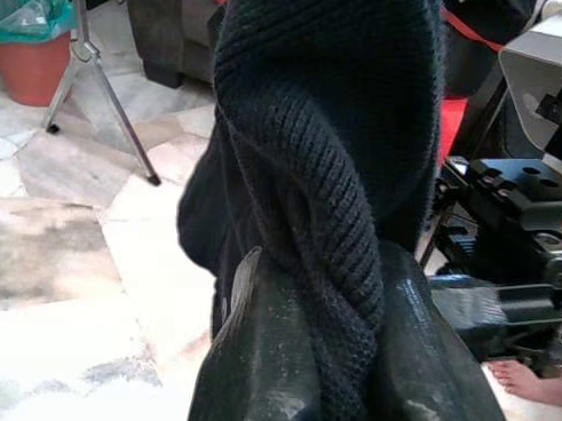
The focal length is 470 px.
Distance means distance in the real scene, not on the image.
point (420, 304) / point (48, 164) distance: 137.0cm
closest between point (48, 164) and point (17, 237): point (17, 237)
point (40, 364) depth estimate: 87.8cm
